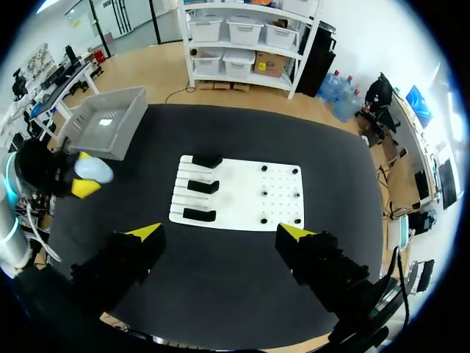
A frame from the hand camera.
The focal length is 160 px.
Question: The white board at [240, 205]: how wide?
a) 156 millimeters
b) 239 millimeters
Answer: a) 156 millimeters

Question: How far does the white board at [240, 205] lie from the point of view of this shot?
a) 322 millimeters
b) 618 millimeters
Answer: a) 322 millimeters

